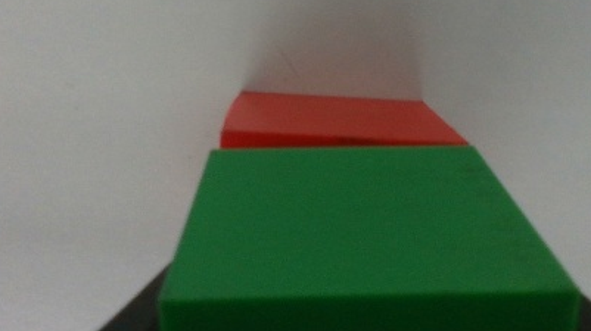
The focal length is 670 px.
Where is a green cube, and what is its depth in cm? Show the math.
Position in the image: (370, 296)
Edges: (165, 280), (571, 280)
Apparent span = 571 - 165 = 406 px
Actual span ~ 5.5 cm
Distance = focal length * actual span / apparent span = 670 * 5.5 / 406 = 9.1 cm
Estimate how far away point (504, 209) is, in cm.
11.0
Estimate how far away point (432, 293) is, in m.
0.085
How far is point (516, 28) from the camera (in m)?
0.173
